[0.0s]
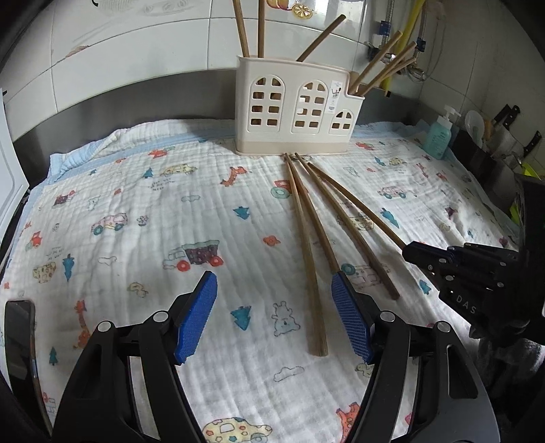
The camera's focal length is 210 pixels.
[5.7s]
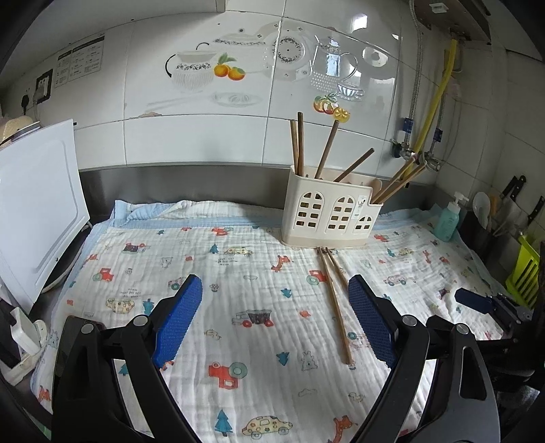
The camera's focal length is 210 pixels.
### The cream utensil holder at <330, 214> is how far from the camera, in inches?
14.7 inches

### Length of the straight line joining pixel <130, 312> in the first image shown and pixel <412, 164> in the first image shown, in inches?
19.8 inches

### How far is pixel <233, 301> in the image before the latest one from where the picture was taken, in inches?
5.9 inches

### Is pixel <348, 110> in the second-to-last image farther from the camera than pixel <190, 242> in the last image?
No

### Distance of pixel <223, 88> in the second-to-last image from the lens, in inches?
12.4 inches

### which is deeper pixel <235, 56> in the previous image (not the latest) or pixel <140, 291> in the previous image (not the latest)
Pixel <235, 56> in the previous image (not the latest)

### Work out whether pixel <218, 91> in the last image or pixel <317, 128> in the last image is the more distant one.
Pixel <317, 128> in the last image

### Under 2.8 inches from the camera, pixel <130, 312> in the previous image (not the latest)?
No

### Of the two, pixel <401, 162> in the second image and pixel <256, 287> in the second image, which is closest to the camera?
Pixel <256, 287> in the second image

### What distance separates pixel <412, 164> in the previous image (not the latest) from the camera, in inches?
14.1 inches

